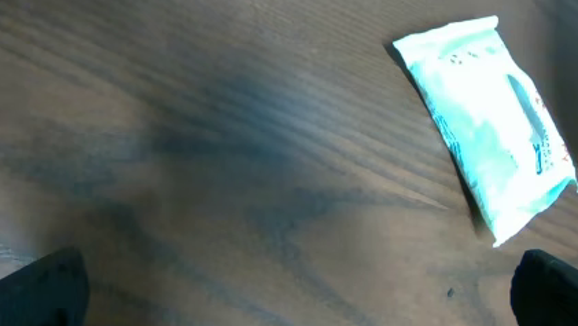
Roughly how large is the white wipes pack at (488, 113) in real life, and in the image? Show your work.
Physical size: about 11.9 cm
Edge pixels: (445, 27), (538, 212)
Size in pixels = sqrt((538 - 445)^2 + (212 - 27)^2) = 207 px
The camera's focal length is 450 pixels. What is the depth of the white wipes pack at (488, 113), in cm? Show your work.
Distance from the camera = focal length * physical size / size in pixels = 450 * 11.9 / 207 = 25.9 cm
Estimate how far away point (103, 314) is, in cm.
16.6
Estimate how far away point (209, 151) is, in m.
0.202
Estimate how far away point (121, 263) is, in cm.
17.4
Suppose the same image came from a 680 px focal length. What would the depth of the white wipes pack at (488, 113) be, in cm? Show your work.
Distance from the camera = focal length * physical size / size in pixels = 680 * 11.9 / 207 = 39.1 cm
